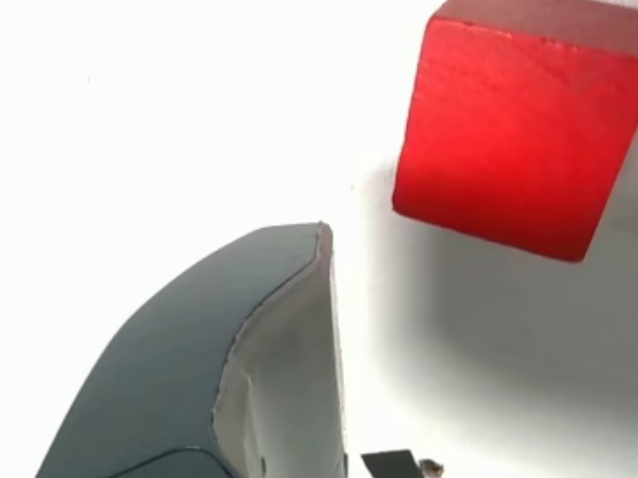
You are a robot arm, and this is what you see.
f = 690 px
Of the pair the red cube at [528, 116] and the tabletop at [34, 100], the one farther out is the tabletop.
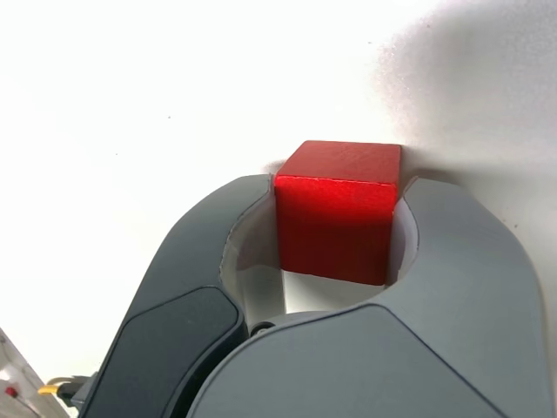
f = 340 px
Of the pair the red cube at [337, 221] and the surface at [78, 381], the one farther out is the surface at [78, 381].
